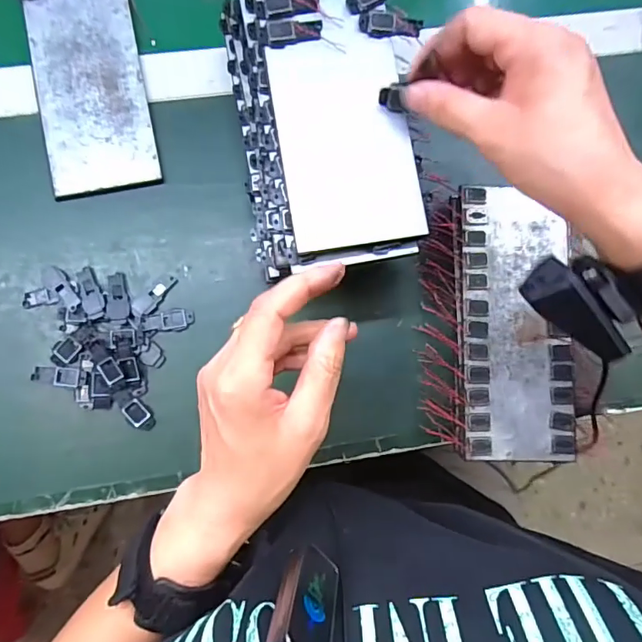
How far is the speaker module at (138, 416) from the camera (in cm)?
35.2
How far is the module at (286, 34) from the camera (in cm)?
29.4
